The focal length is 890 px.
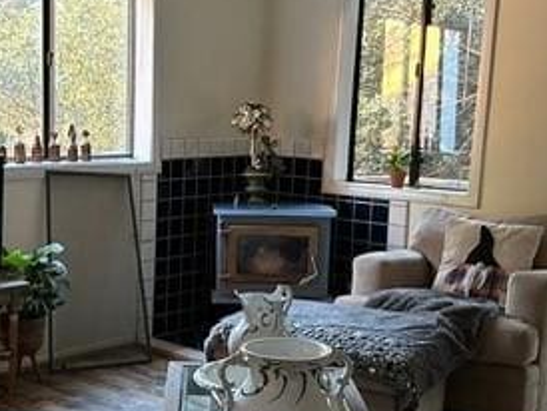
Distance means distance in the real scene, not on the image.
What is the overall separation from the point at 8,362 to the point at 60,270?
1.61 ft

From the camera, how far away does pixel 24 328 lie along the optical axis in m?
4.05

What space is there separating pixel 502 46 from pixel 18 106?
99.3 inches

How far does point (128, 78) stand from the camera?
495cm

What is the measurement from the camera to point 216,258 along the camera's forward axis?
497cm

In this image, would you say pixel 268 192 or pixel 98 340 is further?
pixel 268 192

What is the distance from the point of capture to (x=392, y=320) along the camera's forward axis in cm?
373

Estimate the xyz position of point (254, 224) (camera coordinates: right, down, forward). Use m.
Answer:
(-0.11, 0.11, 4.95)

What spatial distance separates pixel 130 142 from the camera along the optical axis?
4993 mm

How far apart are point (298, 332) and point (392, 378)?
1.31 feet

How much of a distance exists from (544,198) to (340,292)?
1.34m

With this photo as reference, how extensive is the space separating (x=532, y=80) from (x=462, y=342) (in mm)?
1665

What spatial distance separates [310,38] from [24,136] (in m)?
1.99

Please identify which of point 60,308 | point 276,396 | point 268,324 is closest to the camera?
point 276,396

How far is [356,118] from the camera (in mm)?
5475

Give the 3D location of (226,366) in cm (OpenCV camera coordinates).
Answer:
(-12, 40, 220)

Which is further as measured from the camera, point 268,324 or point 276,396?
point 268,324

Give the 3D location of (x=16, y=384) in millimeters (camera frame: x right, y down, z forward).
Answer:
(-1223, 853, 4116)

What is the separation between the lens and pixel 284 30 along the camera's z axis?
5663 mm

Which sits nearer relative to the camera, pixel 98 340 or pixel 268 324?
pixel 268 324

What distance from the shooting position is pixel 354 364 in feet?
11.0

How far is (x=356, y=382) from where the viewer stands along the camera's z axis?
3.37 metres

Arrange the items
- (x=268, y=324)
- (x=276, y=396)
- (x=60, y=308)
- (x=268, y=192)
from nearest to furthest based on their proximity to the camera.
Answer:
(x=276, y=396), (x=268, y=324), (x=60, y=308), (x=268, y=192)
